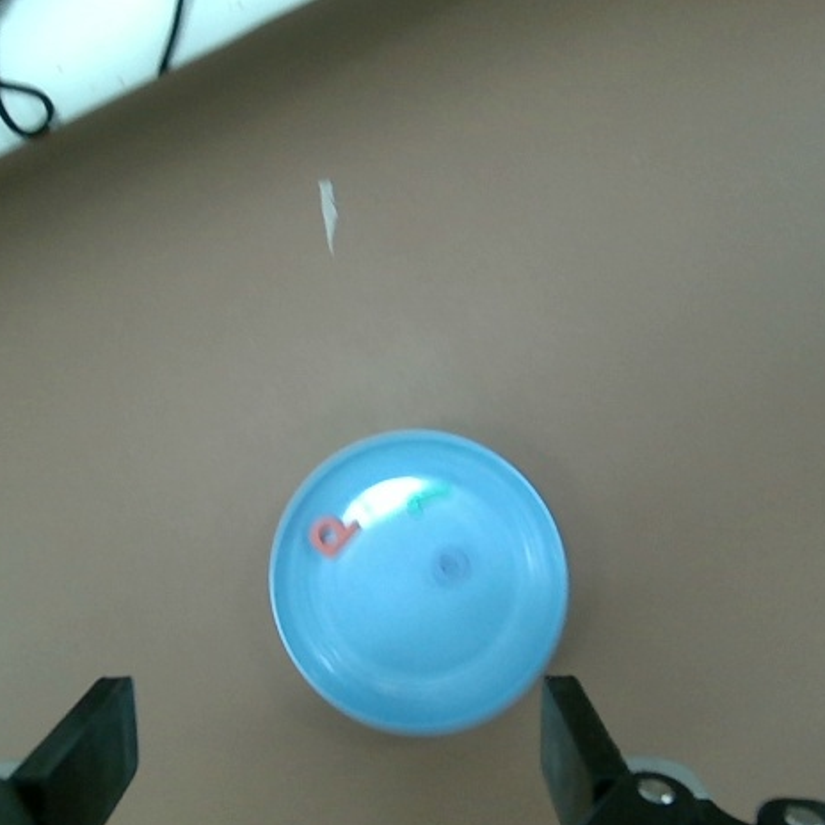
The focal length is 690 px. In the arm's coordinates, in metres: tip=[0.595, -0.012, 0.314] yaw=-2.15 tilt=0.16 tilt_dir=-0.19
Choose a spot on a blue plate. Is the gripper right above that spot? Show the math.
Blue plate: at (415, 658)
Going straight down, the gripper lands at: (398, 547)
Error right in the picture: about 0.010 m
Error up in the picture: about -0.076 m
Picture right, in the arm's axes = (cos(yaw), sin(yaw)) = (cos(-2.15), sin(-2.15)) = (-0.547, -0.837)
Picture up, in the arm's axes = (-sin(yaw), cos(yaw)) = (0.837, -0.547)
Move = error right * picture right + error up * picture up = 0.010 * (-0.547, -0.837) + (-0.076) * (0.837, -0.547) = (-0.069, 0.033) m
Target = tip + move = (0.595, -0.012) + (-0.069, 0.033) = (0.526, 0.021) m
Length of the move = sqrt((-0.069)^2 + 0.033^2) = 0.076 m
Lined up (within 0.02 m)? 0.076 >= 0.02, so no
